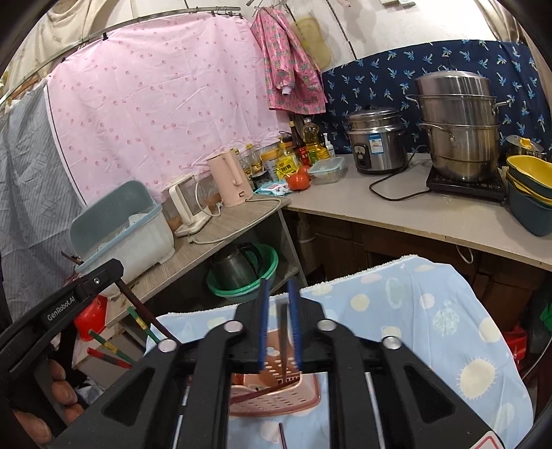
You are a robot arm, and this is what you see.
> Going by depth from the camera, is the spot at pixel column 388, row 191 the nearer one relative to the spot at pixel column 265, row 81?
yes
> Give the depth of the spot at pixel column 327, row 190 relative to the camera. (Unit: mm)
814
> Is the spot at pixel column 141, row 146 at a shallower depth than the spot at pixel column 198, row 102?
yes
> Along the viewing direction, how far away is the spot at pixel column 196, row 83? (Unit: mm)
814
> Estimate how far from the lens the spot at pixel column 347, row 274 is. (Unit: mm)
985
